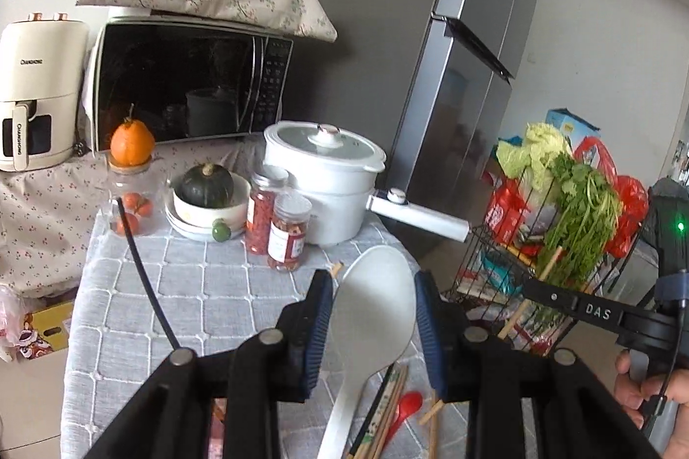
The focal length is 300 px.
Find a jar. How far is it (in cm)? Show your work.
Pixel: (290, 209)
Edge pixels: (270, 227), (305, 234)
Size in the image = sqrt((305 - 270)^2 + (234 - 227)^2) = 36 px
Actual size ≈ 5.4 cm
Distance = focal length * actual size / size in the image = 300 * 5.4 / 36 = 45.0 cm
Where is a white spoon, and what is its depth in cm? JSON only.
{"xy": [372, 318], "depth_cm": 11.4}
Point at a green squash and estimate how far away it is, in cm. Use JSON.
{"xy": [205, 185], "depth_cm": 45.2}
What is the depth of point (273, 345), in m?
0.071
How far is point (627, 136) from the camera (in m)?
1.958
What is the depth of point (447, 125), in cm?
77.6
